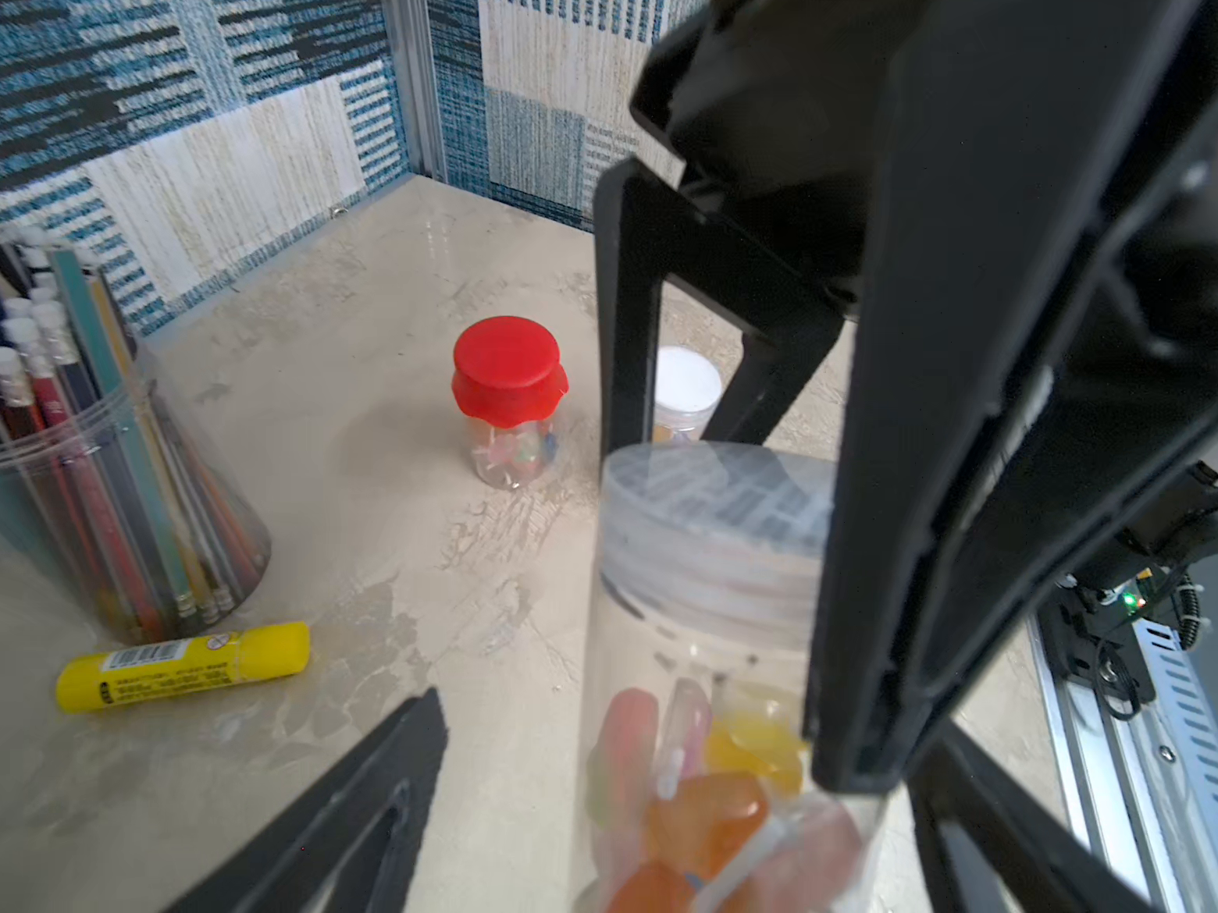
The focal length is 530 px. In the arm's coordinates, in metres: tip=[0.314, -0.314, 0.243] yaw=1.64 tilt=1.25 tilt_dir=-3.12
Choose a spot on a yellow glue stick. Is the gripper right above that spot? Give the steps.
Yellow glue stick: at (184, 665)
Spot straight below the gripper: (611, 886)
Gap right in the image ≈ -0.215 m
Gap up in the image ≈ 0.072 m
Image right, in the arm's axes = (cos(yaw), sin(yaw)) = (cos(1.64), sin(1.64)) = (-0.069, 0.998)
Image up, in the arm's axes = (-sin(yaw), cos(yaw)) = (-0.998, -0.069)
Move = gap right × image right + gap up × image up = -0.215 × (-0.069, 0.998) + 0.072 × (-0.998, -0.069) = (-0.057, -0.220) m
Goal = tip + move = (0.314, -0.314) + (-0.057, -0.220) = (0.257, -0.534) m
Distance to move = √((-0.057)² + (-0.220)²) = 0.227 m
Lined up (within 0.02 m)? 0.227 ≥ 0.02, so no
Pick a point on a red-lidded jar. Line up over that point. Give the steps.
Red-lidded jar: at (508, 399)
Spot straight below the gripper: (611, 886)
Gap right in the image ≈ -0.084 m
Gap up in the image ≈ 0.203 m
Image right, in the arm's axes = (cos(yaw), sin(yaw)) = (cos(1.64), sin(1.64)) = (-0.069, 0.998)
Image up, in the arm's axes = (-sin(yaw), cos(yaw)) = (-0.998, -0.069)
Move = gap right × image right + gap up × image up = -0.084 × (-0.069, 0.998) + 0.203 × (-0.998, -0.069) = (-0.197, -0.098) m
Goal = tip + move = (0.314, -0.314) + (-0.197, -0.098) = (0.117, -0.412) m
Distance to move = √((-0.197)² + (-0.098)²) = 0.220 m
Lined up already (within 0.02 m)? 0.220 ≥ 0.02, so no
